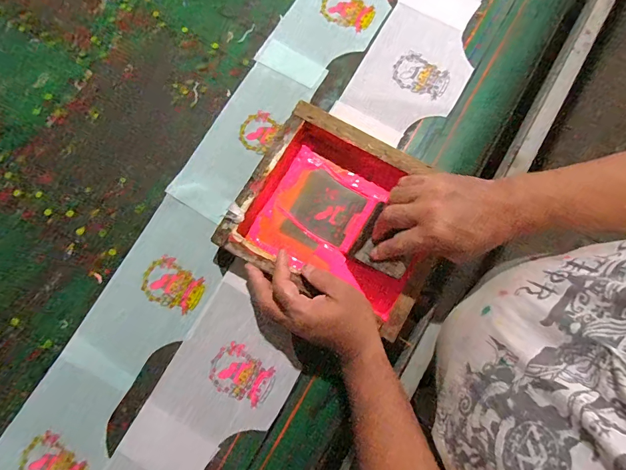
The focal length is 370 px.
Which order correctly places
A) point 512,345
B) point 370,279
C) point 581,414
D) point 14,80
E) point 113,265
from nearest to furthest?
point 581,414
point 512,345
point 370,279
point 113,265
point 14,80

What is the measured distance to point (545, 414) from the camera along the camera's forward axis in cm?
26.6

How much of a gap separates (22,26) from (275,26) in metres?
0.395

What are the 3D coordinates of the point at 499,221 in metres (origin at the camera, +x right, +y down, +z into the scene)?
(0.195, -0.014, 0.375)

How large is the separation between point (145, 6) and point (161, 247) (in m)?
0.385

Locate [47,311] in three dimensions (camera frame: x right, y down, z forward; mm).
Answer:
(-353, 102, 523)

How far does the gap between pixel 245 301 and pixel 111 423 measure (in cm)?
22.0

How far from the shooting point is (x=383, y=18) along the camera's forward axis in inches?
22.51

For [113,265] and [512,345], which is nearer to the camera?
[512,345]

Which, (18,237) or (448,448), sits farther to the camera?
(18,237)

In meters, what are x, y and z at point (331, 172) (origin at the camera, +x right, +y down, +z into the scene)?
(0.028, -0.090, 0.531)

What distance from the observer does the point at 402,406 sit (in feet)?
1.343

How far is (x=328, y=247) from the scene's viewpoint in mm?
511

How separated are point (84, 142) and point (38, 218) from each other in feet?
0.405

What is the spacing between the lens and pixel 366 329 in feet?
1.390

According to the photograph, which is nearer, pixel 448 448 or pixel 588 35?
pixel 448 448

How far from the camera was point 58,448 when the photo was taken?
484 millimetres

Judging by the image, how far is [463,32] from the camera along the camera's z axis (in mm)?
554

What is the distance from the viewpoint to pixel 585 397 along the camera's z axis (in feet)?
0.811

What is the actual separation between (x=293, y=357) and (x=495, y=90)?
1.597 feet

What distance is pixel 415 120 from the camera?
1.773 feet

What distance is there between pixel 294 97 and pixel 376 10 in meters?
0.193

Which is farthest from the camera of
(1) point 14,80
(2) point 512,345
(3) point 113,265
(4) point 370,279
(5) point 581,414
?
(1) point 14,80
